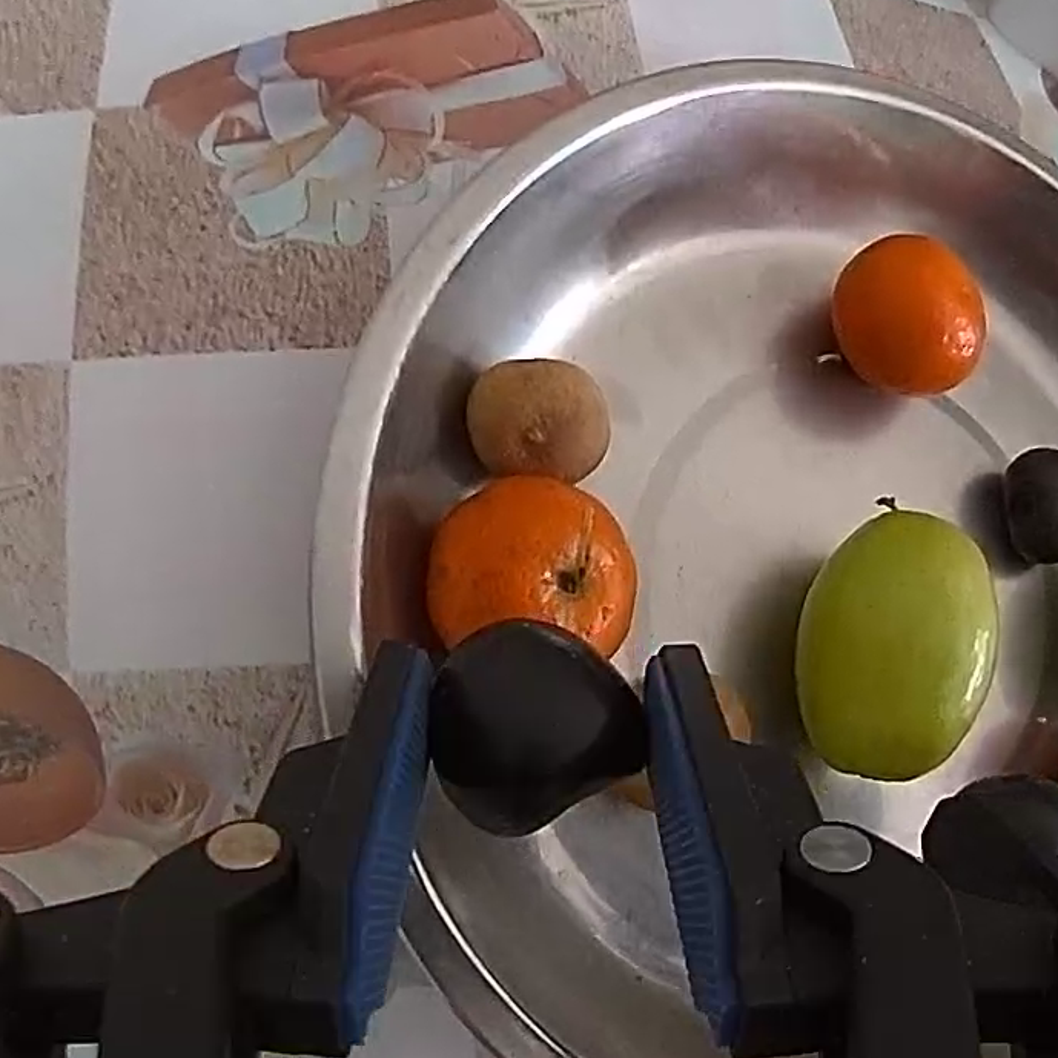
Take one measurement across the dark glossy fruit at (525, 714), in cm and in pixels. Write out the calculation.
True span ≈ 2.5 cm
Edges: (479, 632), (576, 805)
Span in the image = sqrt((576 - 479)^2 + (805 - 632)^2) = 198 px
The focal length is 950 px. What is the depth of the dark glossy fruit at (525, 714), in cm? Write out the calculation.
Distance = focal length * true span / span in the image = 950 * 2.5 / 198 = 12.0 cm
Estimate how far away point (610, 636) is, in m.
0.154
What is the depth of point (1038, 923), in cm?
6.9
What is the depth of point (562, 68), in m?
0.218
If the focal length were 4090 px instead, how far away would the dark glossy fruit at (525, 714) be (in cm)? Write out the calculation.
Distance = focal length * true span / span in the image = 4090 * 2.5 / 198 = 51.6 cm
